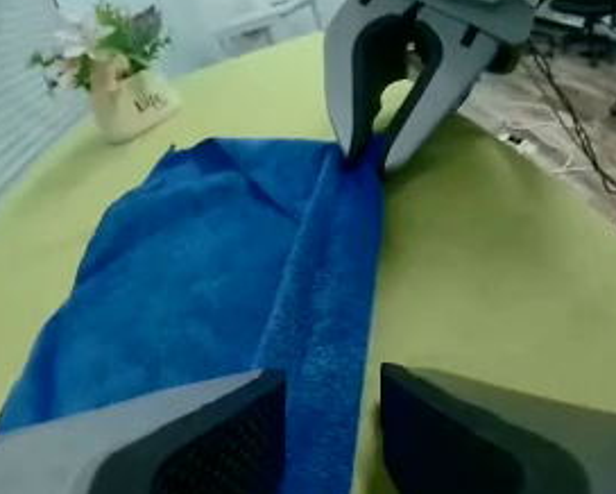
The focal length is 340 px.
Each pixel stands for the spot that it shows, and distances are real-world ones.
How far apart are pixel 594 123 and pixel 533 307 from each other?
1.983 metres

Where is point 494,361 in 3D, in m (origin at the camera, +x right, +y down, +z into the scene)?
(0.065, 0.042, 0.110)

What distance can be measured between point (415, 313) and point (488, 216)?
0.066 meters

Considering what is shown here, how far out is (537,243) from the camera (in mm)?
136

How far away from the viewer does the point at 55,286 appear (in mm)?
222

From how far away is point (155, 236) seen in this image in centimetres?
21.8

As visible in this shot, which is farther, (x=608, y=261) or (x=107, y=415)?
(x=608, y=261)

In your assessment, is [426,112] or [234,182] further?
[234,182]

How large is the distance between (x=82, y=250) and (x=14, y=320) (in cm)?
7.3

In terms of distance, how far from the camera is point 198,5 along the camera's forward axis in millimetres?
2293

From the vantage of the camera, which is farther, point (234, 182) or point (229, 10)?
point (229, 10)

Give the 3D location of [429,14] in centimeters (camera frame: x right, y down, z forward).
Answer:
(6.8, -12.9, 15.8)

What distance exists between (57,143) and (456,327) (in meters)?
0.761

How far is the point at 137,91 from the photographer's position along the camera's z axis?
404mm

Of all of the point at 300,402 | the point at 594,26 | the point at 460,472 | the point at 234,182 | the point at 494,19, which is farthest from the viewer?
the point at 594,26

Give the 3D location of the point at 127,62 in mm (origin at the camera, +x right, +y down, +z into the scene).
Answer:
(-235, -231, 374)

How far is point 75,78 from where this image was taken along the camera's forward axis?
1.161ft

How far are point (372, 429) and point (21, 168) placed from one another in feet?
2.254

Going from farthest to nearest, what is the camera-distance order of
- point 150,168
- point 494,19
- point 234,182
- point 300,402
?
point 150,168
point 234,182
point 494,19
point 300,402

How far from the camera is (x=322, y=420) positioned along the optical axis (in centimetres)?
11.2

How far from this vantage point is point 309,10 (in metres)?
2.328

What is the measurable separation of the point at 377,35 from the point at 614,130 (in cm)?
192.0

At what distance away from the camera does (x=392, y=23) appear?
0.168 meters
